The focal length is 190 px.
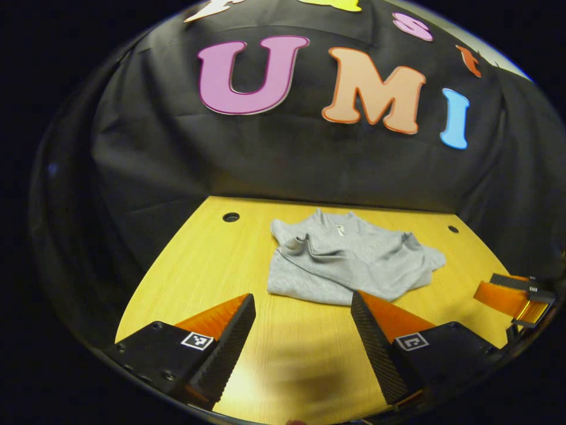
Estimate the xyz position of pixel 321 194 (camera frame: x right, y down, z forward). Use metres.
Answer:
(0.125, -0.068, 0.613)

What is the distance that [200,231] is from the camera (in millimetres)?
487

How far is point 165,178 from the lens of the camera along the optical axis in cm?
56.7

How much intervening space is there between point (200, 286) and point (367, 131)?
2.023 ft

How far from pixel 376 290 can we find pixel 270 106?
22.51 inches

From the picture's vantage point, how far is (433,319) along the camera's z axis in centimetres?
21.6

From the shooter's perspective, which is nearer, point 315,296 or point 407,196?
point 315,296

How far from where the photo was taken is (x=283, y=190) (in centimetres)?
61.9

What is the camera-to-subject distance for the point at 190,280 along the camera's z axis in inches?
13.34

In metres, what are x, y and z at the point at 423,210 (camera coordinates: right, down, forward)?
(0.544, -0.013, 0.588)

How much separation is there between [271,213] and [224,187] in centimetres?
21.1

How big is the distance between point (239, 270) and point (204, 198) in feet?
1.345

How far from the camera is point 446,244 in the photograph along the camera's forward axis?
0.420 m

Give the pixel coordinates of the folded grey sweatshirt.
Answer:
(349, 262)

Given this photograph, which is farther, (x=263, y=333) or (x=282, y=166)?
(x=282, y=166)

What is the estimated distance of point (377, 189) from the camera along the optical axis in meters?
0.575

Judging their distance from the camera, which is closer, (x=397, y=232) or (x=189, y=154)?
(x=397, y=232)

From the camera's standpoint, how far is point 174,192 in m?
0.605
